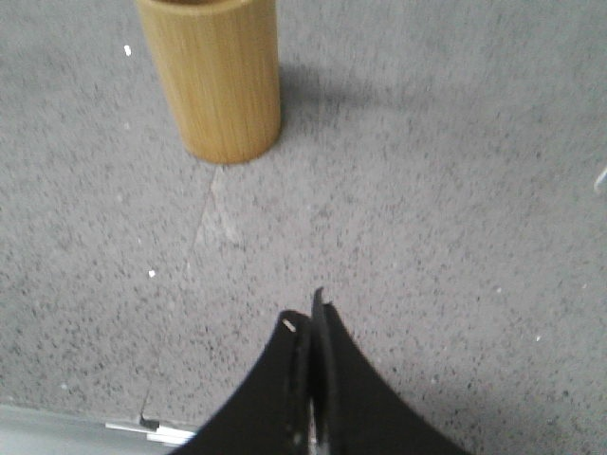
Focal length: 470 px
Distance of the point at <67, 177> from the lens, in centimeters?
Approx. 34.5 cm

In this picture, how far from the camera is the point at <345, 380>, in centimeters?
Approx. 8.0 cm

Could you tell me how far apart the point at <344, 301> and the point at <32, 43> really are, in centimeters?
Approx. 36.6 cm

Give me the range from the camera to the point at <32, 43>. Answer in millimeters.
Approx. 424 mm

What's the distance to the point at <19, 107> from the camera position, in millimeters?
Approx. 382 mm

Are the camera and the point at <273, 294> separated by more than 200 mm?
Yes

